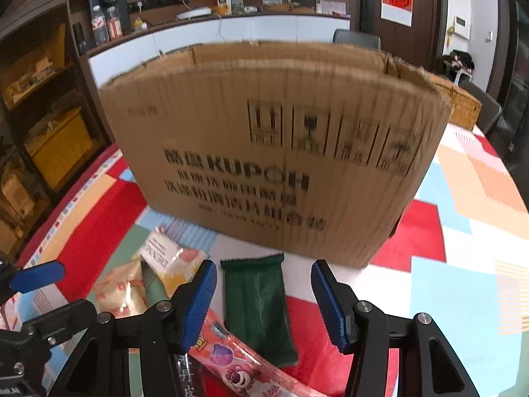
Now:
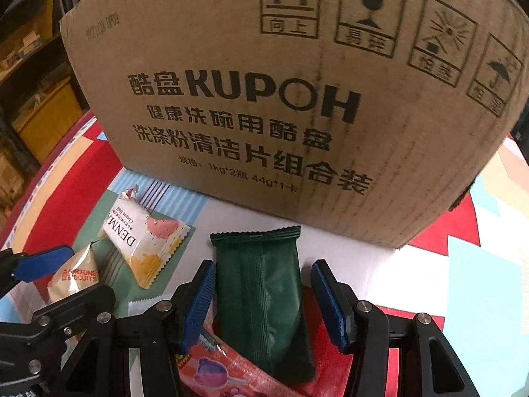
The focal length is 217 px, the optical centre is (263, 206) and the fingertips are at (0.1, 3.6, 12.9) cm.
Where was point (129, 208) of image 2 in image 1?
[161, 239]
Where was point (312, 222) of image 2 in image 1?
[294, 250]
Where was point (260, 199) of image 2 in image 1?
[256, 235]
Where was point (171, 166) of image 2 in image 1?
[191, 210]
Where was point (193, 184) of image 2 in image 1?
[208, 223]
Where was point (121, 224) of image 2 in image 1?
[156, 251]
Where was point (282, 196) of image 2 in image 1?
[271, 233]
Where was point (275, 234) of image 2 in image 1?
[266, 260]
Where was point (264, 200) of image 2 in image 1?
[259, 236]
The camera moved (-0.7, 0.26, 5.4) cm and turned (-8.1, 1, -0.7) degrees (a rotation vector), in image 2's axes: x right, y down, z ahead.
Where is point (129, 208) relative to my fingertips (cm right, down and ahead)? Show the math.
In image 1: (161, 239)
Lens distortion: too large to triangulate
Depth ≈ 11.9 cm
Right of the camera ≈ -8.6 cm
Down from the camera ≈ 0.2 cm
Offset = (right, down, depth) − fingertips = (-8.6, 0.2, 11.9) − (0.1, 3.6, 12.9) = (-8.7, -3.4, -1.0) cm
Would closing now pinch that exact spot? no
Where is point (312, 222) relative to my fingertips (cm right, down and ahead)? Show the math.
In image 1: (294, 250)
Lens distortion: small
With the camera's turn undone = (294, 250) rotated by (8.1, -1, 0.7) degrees = (289, 219)
Shift in x = 289 − 312 = -23 px
Pixels from centre = 289 − 263 = 26 px
Depth = (focal length × move right − pixels from centre × move ahead) / shift = (217 × (-0.7) − 26 × 5.4) / (-23) = (-151.9 − 140.4) / (-23) = -292.3 / (-23) = 12.7 cm
Right of the camera = (x − centre x) × depth / focal length = (312 − 263) × 12.7 / 217 = 2.9 cm
Down from the camera = (y − centre y) × depth / focal length = (222 − 206) × 12.7 / 217 = 0.9 cm
Offset = (right, down, depth) − fingertips = (2.9, 0.9, 12.7) − (0.1, 3.6, 12.9) = (2.8, -2.7, -0.2) cm
Would closing now pinch that exact spot? no
